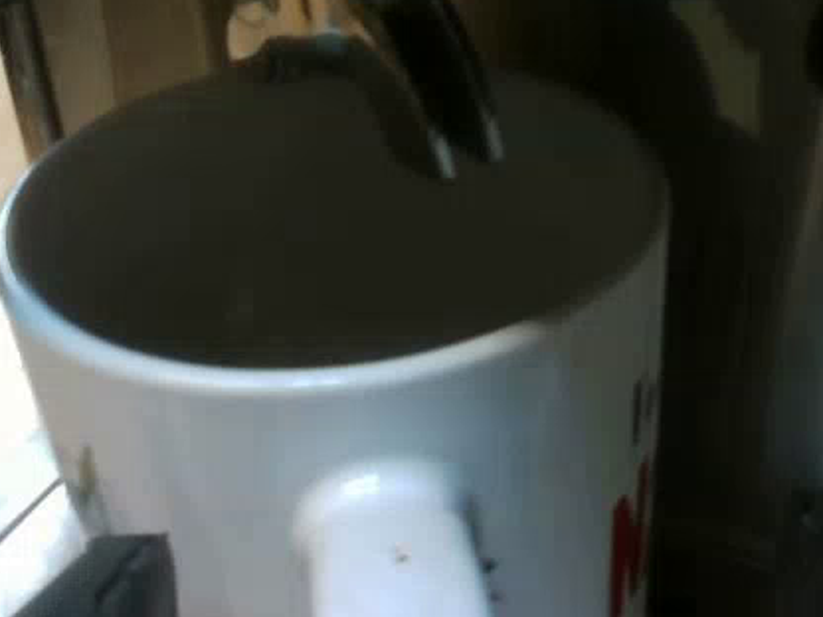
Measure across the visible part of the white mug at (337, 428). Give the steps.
Real span ≈ 7.3 cm
Opposite edges: (46, 428), (653, 428)
Apparent span = 653 − 46 = 607 px
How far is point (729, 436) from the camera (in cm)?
19.8
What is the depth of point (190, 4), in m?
0.195
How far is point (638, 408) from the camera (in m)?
0.146
